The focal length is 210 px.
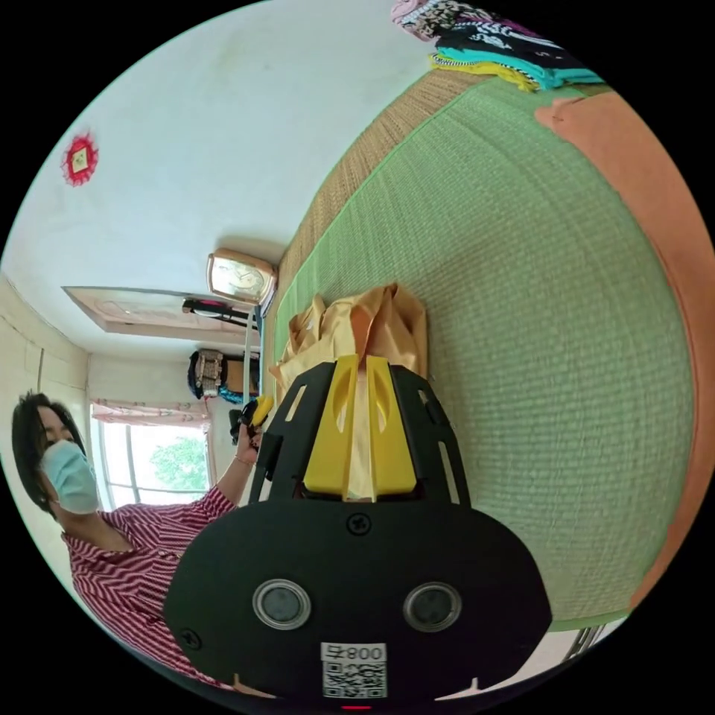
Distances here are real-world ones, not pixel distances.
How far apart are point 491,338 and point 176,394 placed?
3.88 m

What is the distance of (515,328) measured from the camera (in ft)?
0.57

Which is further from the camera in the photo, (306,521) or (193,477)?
(193,477)

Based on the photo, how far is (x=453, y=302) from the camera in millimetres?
235

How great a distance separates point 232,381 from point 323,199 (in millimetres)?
2627

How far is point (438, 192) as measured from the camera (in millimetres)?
243

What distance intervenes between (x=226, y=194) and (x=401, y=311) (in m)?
0.93

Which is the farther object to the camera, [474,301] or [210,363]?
[210,363]

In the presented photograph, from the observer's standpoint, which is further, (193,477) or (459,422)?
(193,477)

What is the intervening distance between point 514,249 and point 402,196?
24.4cm

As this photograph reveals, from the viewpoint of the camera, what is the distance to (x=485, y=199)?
186 mm

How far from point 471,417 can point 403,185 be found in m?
0.41

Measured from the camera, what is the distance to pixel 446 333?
0.24 meters

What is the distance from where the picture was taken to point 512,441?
0.546ft

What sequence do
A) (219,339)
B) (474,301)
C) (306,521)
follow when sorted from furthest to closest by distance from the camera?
(219,339), (474,301), (306,521)

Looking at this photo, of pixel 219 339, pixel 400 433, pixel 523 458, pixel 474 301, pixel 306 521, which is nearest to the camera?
pixel 306 521

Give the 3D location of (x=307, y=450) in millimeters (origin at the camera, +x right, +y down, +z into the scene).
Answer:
(-19, 31, 68)

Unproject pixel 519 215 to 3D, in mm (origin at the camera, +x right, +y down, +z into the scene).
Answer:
(176, -161, 156)

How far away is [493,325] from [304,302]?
0.60 m

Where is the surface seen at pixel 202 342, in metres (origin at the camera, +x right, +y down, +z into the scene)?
(-1.908, -0.222, 2.117)

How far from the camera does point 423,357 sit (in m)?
0.25

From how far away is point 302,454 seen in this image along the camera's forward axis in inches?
2.62

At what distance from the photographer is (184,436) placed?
2.59 m
